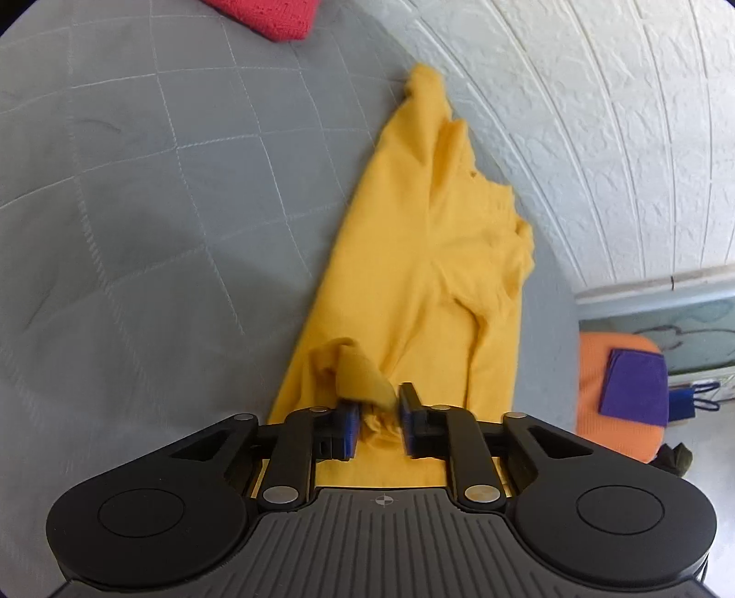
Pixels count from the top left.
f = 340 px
I'm trying to tell which is farther from the camera, the big grey quilted bedspread seen at (137, 207) or the folded purple cloth seen at (636, 386).

folded purple cloth

How much further from the camera does the yellow shirt seen at (423, 275) appear to be than the spot at (336, 421) in m? Digits only.

0.102

From the camera's viewpoint, is the spot at (160, 406) closer in than the spot at (234, 95)? True or false?

true

which is nearer, the spot at (216, 384) or the spot at (466, 374)

spot at (216, 384)

How far does the camera sit from the spot at (392, 300) in m? Digits only.

0.183

